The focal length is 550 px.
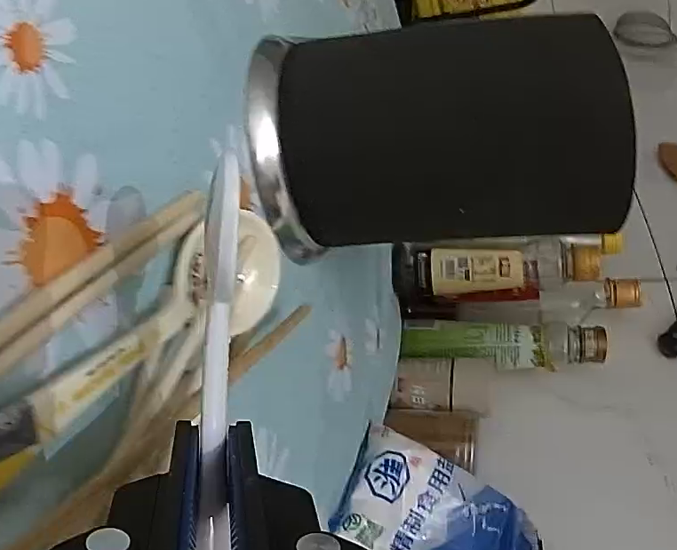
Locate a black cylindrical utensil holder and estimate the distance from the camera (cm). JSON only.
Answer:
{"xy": [455, 136], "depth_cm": 21.7}

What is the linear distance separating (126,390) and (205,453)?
0.146 feet

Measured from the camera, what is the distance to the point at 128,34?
14.9 cm

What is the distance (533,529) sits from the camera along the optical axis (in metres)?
0.398

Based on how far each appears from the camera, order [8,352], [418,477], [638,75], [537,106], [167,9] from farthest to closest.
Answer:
[638,75]
[418,477]
[537,106]
[167,9]
[8,352]

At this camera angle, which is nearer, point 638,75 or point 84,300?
point 84,300

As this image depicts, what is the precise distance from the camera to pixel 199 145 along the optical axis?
0.190 meters

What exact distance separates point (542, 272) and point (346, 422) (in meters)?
0.260

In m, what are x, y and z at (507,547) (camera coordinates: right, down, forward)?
(0.135, 0.196, 0.360)

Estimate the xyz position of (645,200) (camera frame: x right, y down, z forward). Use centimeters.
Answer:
(42.9, -10.4, 66.8)

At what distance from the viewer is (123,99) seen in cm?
14.7

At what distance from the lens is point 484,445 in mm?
477

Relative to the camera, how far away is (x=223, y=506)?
0.113 m

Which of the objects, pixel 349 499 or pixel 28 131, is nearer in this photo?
pixel 28 131

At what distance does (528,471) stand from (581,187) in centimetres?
31.9

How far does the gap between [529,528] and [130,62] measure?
42.5cm

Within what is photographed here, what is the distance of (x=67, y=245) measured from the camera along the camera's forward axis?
0.123m

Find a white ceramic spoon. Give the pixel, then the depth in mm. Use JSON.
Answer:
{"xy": [217, 349], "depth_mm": 117}

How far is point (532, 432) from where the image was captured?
1.564 ft
